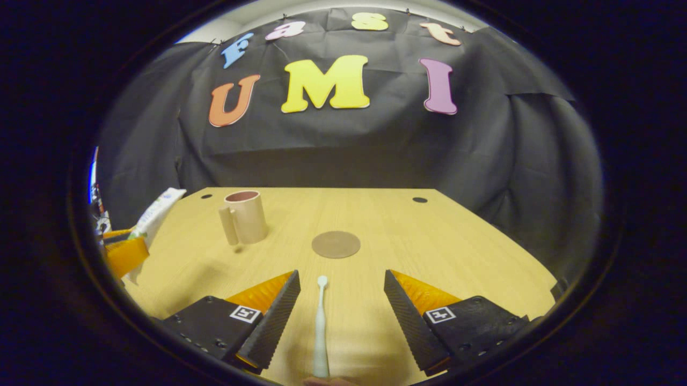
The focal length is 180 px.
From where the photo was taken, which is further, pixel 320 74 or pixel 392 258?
pixel 320 74

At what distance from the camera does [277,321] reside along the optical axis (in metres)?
0.07

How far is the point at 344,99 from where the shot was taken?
0.56m

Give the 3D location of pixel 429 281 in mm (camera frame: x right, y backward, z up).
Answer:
(122, -203, -138)

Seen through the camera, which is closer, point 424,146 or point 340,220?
point 340,220

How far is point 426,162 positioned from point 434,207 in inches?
9.68

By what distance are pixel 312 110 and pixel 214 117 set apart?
56.8 cm

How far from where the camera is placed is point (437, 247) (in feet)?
0.93

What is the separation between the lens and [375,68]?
49.9 centimetres

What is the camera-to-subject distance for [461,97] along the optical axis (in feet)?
1.58

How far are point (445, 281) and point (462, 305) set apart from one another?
0.564 ft

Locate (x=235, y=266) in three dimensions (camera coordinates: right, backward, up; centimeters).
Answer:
(-18.3, -22.4, -13.0)

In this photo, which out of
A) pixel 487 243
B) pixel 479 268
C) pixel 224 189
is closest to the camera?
pixel 479 268

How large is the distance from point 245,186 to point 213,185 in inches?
9.22

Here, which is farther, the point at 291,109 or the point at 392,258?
the point at 291,109

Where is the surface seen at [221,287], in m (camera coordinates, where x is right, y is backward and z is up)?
(-0.182, -0.170, -0.150)

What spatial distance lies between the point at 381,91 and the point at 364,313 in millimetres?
727

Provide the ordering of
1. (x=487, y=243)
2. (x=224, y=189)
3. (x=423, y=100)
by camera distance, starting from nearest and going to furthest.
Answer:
(x=487, y=243)
(x=423, y=100)
(x=224, y=189)

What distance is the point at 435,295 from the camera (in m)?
0.09

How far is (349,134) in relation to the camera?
61.0cm

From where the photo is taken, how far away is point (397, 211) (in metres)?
0.46

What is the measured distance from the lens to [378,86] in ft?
1.72

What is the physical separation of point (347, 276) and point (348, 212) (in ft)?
0.83
